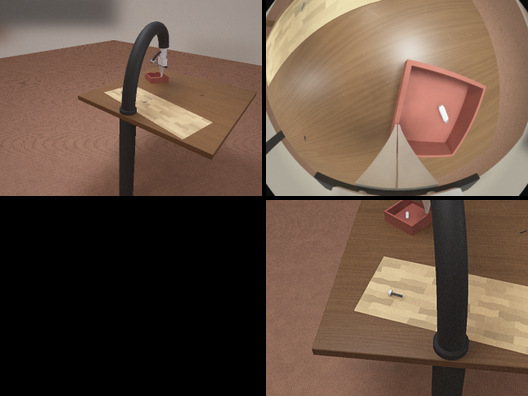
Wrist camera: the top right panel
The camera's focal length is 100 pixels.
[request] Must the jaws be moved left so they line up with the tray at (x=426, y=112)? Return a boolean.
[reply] false
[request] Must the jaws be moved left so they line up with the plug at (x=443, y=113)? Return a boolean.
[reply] false
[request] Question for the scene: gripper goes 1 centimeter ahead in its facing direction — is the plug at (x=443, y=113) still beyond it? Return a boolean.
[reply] true
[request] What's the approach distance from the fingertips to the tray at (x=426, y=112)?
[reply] around 4.0 centimeters
